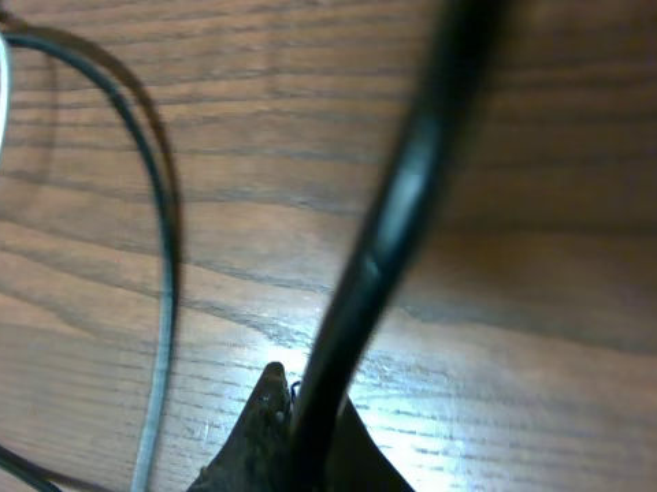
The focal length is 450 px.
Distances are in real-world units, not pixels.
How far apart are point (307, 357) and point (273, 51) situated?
0.094 metres

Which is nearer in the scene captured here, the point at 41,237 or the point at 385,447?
the point at 385,447

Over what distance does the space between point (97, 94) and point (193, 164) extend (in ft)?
0.147

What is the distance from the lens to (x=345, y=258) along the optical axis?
134 mm

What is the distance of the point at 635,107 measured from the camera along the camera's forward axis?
0.371 feet

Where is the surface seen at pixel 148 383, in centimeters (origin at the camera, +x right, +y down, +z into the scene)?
(-6.5, 5.0, 15.5)

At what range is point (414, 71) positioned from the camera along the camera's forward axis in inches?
4.85

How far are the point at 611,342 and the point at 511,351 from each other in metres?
0.024

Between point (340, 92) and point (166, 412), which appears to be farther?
point (166, 412)

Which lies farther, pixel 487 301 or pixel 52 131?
pixel 52 131

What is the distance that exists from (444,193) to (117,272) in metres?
0.114

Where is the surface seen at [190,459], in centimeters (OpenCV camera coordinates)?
(-4.9, 7.7, 15.5)

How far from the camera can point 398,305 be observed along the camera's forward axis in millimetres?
132

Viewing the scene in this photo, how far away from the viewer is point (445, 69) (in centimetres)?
12.1

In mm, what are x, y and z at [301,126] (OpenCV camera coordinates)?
(-8, -36, 132)

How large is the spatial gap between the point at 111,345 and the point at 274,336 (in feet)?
0.214

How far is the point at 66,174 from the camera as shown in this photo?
0.503ft

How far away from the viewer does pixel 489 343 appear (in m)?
0.127

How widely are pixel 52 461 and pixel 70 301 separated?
70mm

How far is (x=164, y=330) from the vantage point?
15.1cm

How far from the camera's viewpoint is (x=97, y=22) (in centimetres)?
14.3
